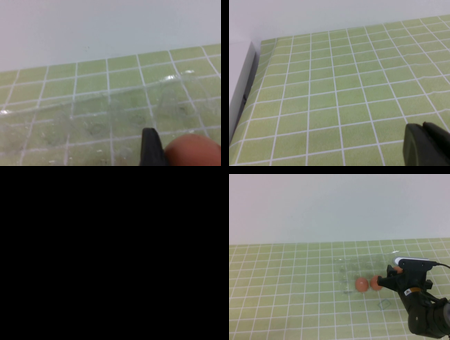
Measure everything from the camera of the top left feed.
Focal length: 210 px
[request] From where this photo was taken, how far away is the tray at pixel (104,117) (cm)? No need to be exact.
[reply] 25
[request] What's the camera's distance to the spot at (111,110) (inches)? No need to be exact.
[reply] 10
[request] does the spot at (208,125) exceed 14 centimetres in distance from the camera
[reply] yes
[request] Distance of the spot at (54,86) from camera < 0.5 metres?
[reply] yes
